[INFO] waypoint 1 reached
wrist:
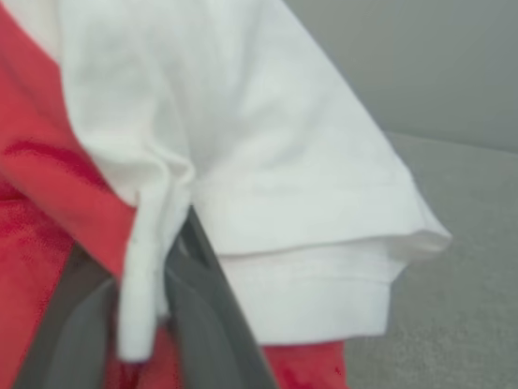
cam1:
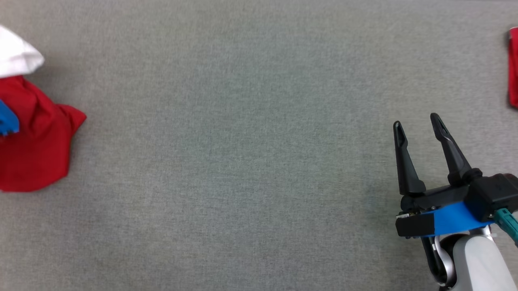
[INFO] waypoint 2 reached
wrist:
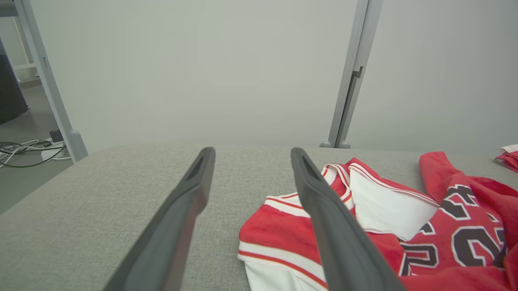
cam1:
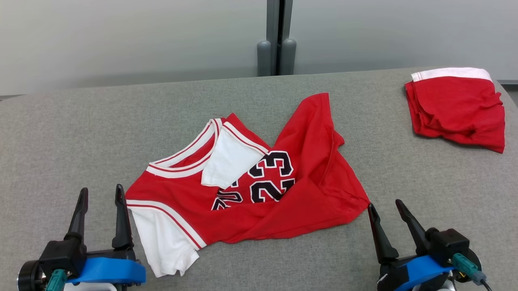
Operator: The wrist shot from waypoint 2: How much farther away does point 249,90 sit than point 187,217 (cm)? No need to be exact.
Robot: about 56 cm
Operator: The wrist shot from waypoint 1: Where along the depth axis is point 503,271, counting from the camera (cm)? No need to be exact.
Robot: about 24 cm
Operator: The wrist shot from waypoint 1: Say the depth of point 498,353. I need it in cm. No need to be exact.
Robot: about 21 cm
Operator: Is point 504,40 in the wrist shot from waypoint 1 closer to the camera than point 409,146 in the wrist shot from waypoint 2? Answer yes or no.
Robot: yes
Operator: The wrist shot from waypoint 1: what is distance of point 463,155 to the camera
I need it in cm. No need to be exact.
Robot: about 31 cm
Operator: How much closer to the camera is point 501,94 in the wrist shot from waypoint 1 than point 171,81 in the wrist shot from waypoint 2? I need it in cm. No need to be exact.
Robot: 14 cm
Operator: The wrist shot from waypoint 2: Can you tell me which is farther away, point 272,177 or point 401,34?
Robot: point 401,34
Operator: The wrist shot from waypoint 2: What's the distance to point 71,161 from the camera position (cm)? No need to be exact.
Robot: about 91 cm
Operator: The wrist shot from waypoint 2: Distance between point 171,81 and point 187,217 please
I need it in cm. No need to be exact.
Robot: about 65 cm
